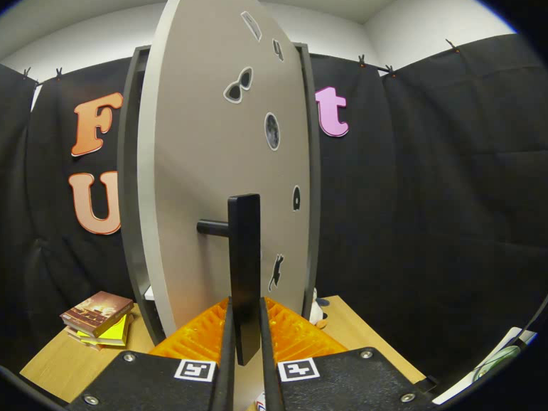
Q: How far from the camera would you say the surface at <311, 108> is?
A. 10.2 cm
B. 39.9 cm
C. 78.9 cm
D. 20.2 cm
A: B. 39.9 cm
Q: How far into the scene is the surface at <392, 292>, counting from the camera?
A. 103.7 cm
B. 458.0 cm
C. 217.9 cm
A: A. 103.7 cm
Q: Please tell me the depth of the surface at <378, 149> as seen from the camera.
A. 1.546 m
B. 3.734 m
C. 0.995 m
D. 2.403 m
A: C. 0.995 m
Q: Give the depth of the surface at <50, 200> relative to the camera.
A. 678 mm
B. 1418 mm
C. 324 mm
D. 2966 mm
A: A. 678 mm
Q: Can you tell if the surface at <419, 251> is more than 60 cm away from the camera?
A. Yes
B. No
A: A. Yes
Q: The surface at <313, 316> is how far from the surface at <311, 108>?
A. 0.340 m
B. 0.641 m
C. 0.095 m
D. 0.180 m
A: B. 0.641 m
